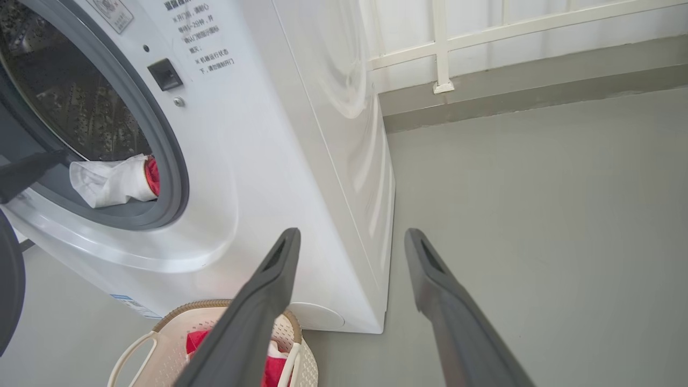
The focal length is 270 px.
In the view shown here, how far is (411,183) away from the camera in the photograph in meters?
0.74

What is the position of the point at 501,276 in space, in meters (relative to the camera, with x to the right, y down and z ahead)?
(0.284, 0.108, 0.465)

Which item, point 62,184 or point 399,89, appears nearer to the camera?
point 62,184

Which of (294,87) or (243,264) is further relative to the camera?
(243,264)

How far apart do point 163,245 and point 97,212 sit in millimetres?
103

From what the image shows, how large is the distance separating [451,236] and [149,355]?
594 mm

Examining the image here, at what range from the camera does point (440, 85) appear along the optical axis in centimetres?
96.6

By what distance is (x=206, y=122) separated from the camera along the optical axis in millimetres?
225

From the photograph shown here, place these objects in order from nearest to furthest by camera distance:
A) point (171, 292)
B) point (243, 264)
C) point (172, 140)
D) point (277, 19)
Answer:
1. point (277, 19)
2. point (172, 140)
3. point (243, 264)
4. point (171, 292)

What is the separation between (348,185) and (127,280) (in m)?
0.45

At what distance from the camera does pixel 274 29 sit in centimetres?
18.6

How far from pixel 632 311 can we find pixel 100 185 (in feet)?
2.65

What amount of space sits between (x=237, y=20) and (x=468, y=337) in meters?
0.20

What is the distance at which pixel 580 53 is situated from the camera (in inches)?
34.61

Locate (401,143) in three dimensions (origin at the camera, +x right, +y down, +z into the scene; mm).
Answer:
(203, -251, 915)

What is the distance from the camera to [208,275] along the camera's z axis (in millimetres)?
389

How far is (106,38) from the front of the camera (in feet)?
0.64

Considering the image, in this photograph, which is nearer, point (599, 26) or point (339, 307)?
point (339, 307)

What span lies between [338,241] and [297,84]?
0.15 m

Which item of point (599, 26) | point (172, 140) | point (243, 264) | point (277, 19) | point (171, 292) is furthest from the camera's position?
point (599, 26)

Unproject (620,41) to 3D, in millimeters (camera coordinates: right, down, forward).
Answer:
(961, -606, 839)

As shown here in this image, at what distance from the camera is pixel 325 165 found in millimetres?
259

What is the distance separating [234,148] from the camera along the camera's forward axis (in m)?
0.22
